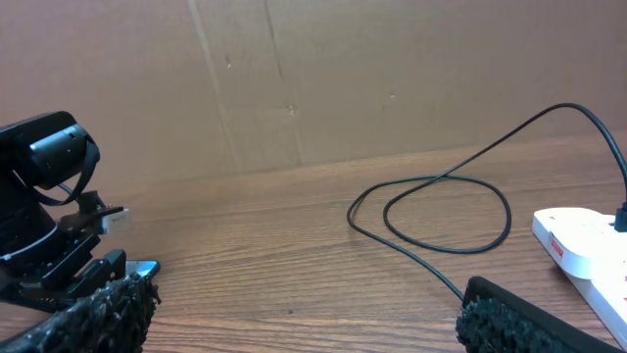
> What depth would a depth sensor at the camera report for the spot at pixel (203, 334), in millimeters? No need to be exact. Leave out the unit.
324
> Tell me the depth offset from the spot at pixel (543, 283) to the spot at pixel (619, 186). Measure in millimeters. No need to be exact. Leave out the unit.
102
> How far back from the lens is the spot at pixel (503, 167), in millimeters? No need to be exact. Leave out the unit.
498
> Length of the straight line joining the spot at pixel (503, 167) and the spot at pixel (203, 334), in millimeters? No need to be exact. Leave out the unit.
482
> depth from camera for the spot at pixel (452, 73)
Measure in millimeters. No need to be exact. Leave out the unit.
544
